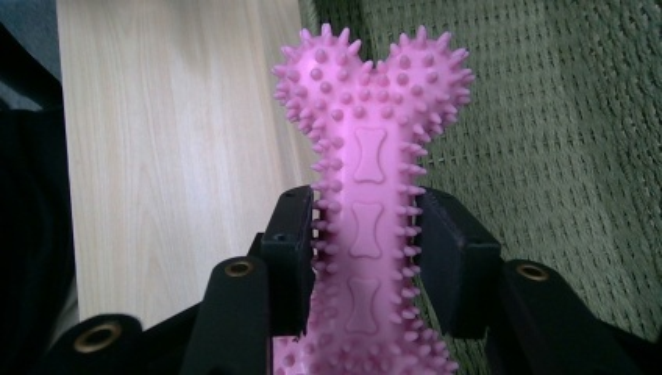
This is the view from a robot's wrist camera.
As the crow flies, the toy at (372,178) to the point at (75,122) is 36.0 cm.
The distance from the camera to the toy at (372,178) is 7.8 cm.
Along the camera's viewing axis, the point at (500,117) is 30.4 cm out.
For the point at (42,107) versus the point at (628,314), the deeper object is the point at (42,107).
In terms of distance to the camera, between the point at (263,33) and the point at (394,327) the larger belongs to the point at (263,33).
